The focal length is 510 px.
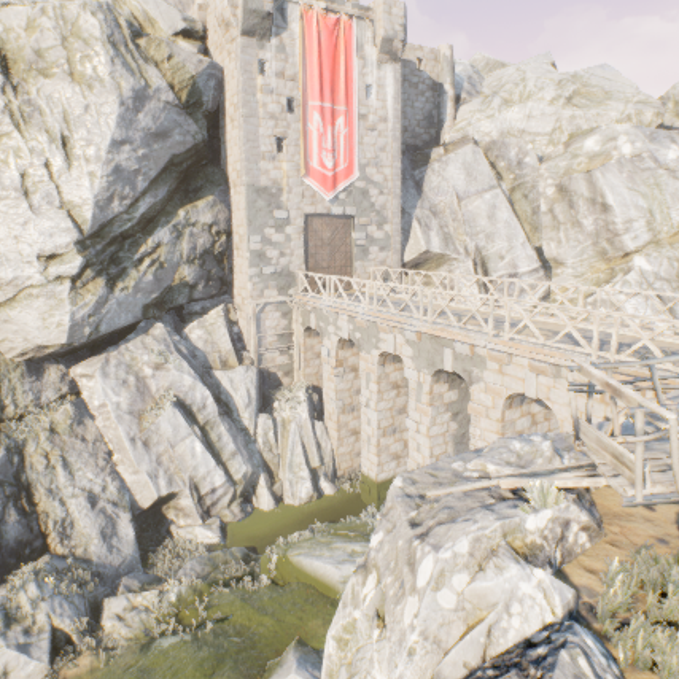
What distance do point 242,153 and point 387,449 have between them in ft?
47.3

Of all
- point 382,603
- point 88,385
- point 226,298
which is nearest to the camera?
point 382,603

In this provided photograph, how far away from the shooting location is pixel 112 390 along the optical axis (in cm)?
1993

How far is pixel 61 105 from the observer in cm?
1876

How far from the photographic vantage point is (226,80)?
75.4ft

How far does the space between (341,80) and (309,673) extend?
77.4ft

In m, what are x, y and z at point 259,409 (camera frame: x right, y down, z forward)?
(-3.73, 3.16, 23.80)

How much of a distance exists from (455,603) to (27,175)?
20.6 metres

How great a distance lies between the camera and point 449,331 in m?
16.1

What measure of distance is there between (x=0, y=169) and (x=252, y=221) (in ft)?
32.9

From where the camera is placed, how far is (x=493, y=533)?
4845 mm

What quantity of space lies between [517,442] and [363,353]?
1361cm

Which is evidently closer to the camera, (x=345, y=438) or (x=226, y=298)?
(x=345, y=438)

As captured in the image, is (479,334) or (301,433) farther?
(301,433)

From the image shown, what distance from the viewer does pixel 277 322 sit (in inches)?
976

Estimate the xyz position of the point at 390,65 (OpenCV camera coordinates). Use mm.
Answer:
(2644, -14400, 25650)

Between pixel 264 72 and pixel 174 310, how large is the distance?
12.0m

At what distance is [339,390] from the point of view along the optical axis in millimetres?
23129

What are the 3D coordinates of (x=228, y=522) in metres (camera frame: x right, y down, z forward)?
(-4.53, 7.27, 21.07)

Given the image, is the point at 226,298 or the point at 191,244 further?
the point at 226,298

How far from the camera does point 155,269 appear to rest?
21.4 m

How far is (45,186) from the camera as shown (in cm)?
1833

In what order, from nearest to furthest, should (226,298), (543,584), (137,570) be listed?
(543,584) → (137,570) → (226,298)
